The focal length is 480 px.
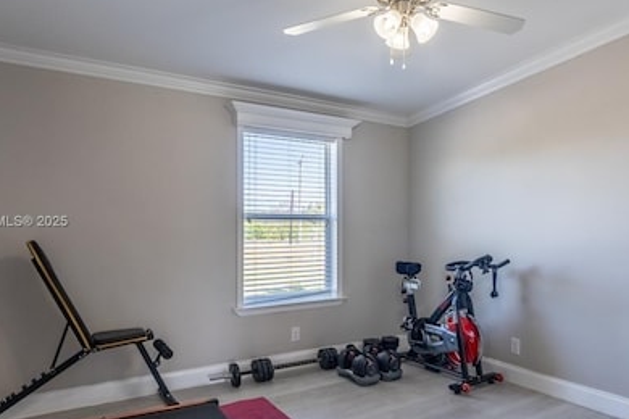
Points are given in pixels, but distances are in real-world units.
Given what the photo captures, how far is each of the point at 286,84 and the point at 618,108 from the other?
2.64 metres

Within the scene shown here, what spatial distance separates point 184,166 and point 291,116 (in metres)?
1.05

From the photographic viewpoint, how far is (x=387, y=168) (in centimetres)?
506

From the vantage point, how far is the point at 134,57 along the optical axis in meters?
3.74

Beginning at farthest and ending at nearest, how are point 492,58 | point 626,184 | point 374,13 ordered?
1. point 492,58
2. point 626,184
3. point 374,13

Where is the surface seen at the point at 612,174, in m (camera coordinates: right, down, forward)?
(2.04, -0.24, 3.04)

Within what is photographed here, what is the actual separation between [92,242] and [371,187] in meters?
2.56

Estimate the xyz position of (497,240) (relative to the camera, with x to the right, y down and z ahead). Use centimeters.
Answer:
(159, 27, 395)

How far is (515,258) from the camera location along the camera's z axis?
12.4 feet

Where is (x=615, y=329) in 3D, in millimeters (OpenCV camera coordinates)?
(2045, 817, 2977)

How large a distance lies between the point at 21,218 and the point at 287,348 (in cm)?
232

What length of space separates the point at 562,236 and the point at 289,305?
245cm

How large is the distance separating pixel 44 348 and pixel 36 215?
95 cm

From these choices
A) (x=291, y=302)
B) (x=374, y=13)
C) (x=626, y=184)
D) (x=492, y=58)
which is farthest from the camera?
(x=291, y=302)

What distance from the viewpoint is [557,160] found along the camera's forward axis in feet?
11.3

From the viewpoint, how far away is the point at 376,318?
493 cm

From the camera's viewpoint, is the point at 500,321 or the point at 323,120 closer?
the point at 500,321

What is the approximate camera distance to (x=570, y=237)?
331 cm

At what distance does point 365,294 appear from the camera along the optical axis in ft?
16.0

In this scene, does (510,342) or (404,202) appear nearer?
(510,342)

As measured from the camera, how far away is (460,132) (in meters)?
4.42

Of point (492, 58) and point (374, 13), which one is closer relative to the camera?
point (374, 13)

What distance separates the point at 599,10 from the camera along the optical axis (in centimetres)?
276
